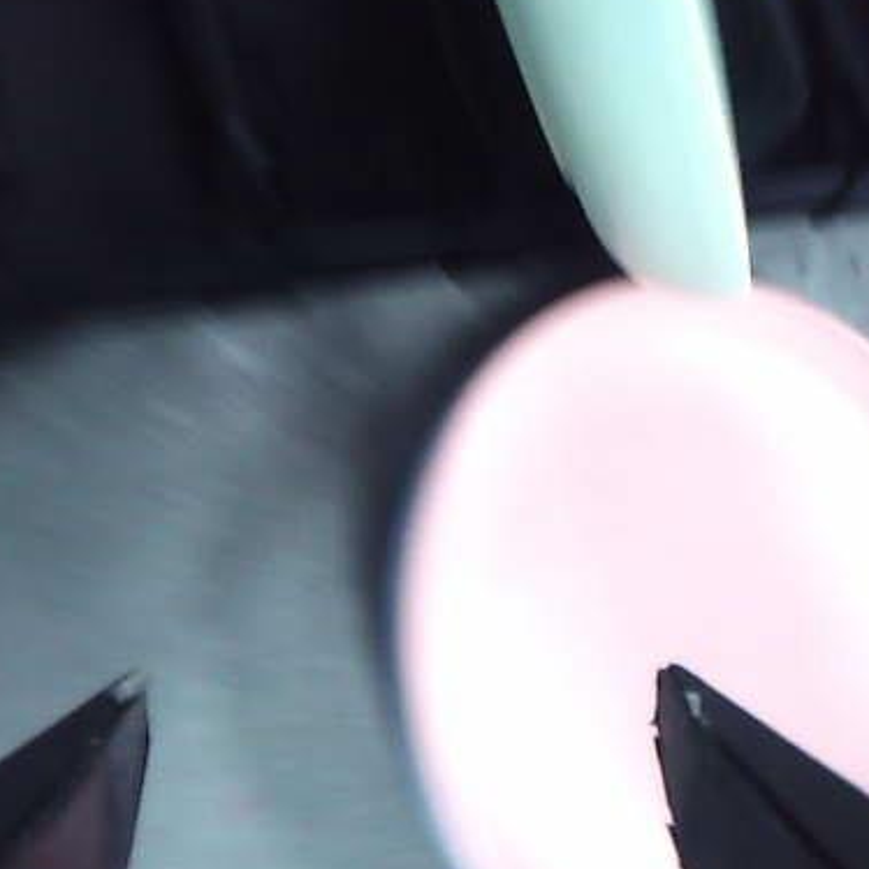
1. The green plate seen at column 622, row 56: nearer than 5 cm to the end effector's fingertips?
nope
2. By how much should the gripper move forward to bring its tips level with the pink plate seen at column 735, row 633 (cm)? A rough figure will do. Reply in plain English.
Along where the gripper points, the separation between its tips and the pink plate seen at column 735, row 633 is 16 cm.
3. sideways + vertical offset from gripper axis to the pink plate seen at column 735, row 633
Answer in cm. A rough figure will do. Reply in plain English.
To center the pink plate seen at column 735, row 633 on the tool axis, the gripper moves 10 cm to the right and 9 cm down.
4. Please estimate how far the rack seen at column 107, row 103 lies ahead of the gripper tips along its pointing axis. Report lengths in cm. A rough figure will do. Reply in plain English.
The approach depth from the fingertips to the rack is about 18 cm.
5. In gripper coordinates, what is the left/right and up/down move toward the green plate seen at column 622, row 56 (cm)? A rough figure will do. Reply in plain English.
Aligning the claw with the green plate seen at column 622, row 56 in the gripper's frame takes 3 cm to the right and 7 cm up.
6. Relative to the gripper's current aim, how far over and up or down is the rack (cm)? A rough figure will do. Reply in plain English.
The sideways and vertical offset from the gripper's axis to the rack is 8 cm to the left and 6 cm up.
